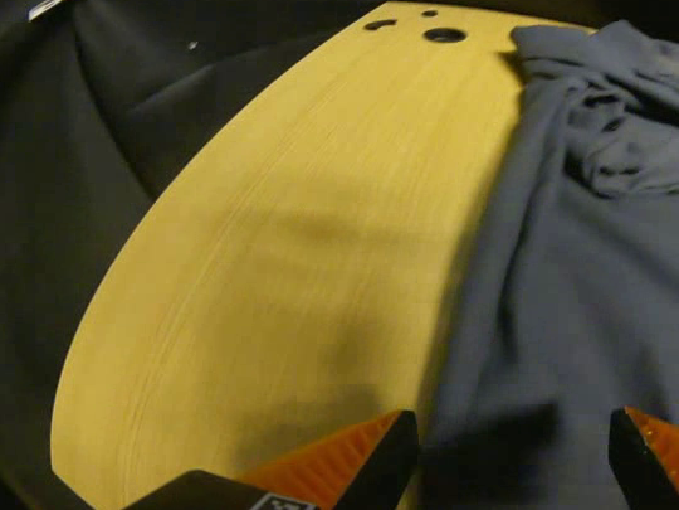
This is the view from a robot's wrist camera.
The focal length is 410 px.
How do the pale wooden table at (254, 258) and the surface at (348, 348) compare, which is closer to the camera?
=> The surface at (348, 348).
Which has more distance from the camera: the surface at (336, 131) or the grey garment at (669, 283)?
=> The surface at (336, 131).
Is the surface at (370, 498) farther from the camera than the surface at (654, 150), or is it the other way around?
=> The surface at (654, 150).
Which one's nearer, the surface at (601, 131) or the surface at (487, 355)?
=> The surface at (487, 355).
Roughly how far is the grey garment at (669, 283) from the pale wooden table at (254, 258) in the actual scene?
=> 256mm.
